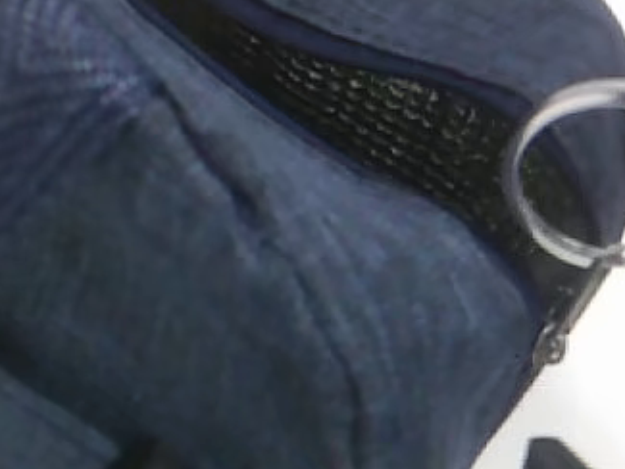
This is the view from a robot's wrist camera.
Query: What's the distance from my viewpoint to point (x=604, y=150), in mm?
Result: The camera sees point (x=604, y=150) at a depth of 152 millimeters.
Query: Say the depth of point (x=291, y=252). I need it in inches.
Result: Point (x=291, y=252) appears at a camera distance of 4.1 inches.
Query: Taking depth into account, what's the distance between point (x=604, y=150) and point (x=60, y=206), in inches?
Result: The real-world distance between point (x=604, y=150) and point (x=60, y=206) is approximately 3.5 inches.
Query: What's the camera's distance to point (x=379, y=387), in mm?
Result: From where the picture was taken, point (x=379, y=387) is about 107 millimeters away.
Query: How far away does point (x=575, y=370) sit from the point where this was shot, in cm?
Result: Point (x=575, y=370) sits 36.3 centimeters from the camera.
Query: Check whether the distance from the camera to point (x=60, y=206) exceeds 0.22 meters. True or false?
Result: false
